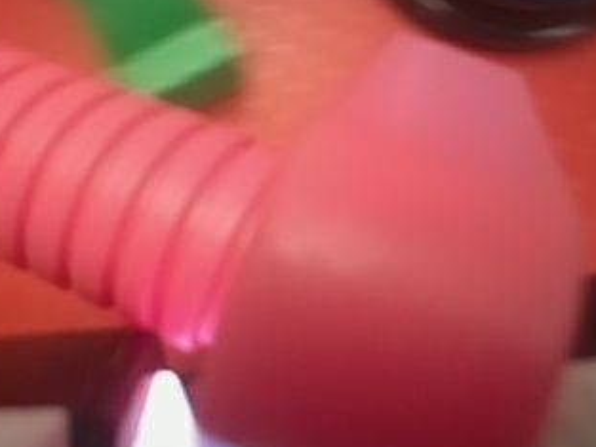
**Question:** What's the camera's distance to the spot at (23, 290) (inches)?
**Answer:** About 6.5 inches from the camera.

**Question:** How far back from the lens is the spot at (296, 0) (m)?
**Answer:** 0.165 meters or so.

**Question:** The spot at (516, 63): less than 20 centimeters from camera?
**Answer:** yes

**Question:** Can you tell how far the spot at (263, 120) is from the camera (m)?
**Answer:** About 0.166 meters.

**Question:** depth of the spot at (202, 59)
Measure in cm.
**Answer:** Around 13.4 centimeters.

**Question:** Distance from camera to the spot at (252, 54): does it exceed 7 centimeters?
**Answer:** yes

